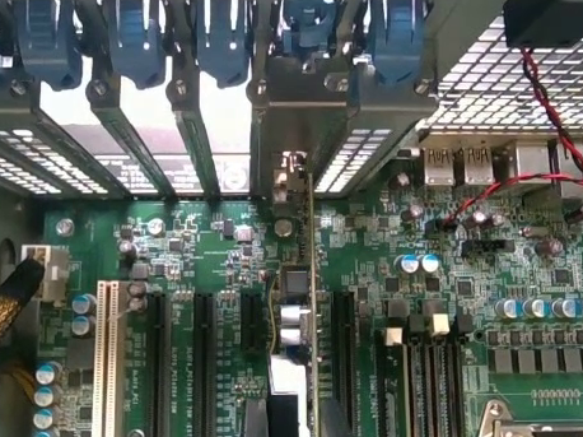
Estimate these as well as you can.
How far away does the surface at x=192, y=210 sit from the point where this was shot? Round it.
23 centimeters
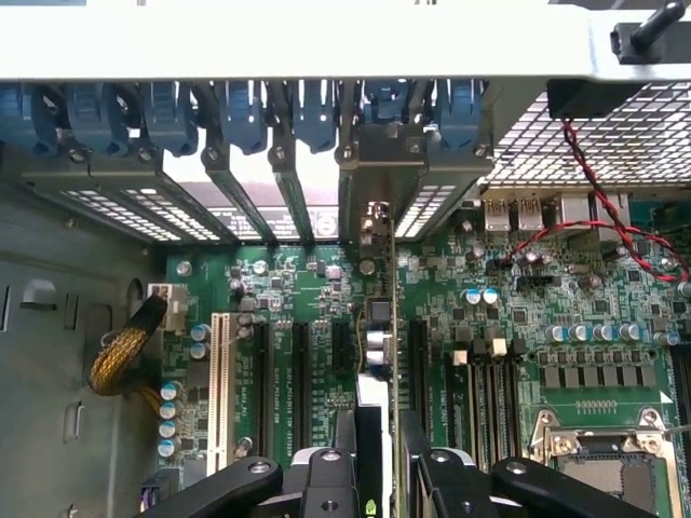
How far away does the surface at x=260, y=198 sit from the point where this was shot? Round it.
16 centimeters
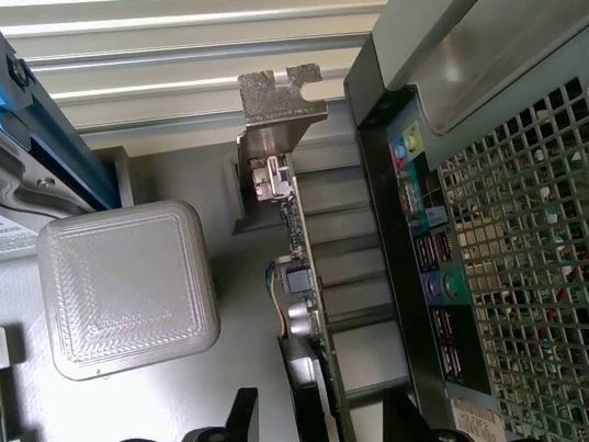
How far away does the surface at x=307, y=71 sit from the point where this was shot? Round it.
10 centimeters
